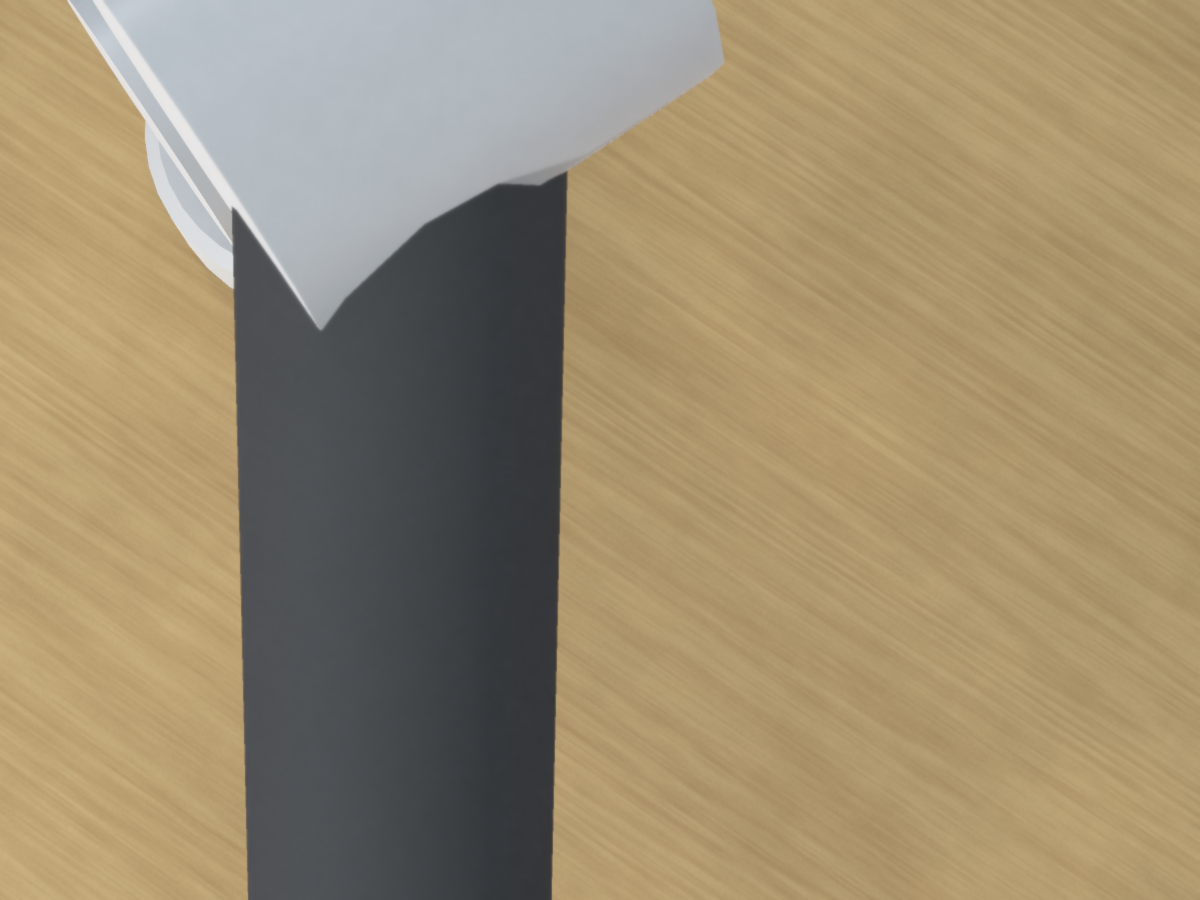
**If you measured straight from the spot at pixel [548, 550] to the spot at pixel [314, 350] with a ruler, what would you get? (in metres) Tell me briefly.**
It comes to 0.057 metres.

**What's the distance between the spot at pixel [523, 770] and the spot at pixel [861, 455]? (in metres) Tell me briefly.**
They're about 0.271 metres apart.

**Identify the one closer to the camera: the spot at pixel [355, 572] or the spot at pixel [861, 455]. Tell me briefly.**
The spot at pixel [355, 572], by the look of it.

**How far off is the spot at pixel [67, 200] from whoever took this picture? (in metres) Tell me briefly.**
Its depth is about 0.685 metres.

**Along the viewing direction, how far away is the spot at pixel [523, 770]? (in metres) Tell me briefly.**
0.420 metres.

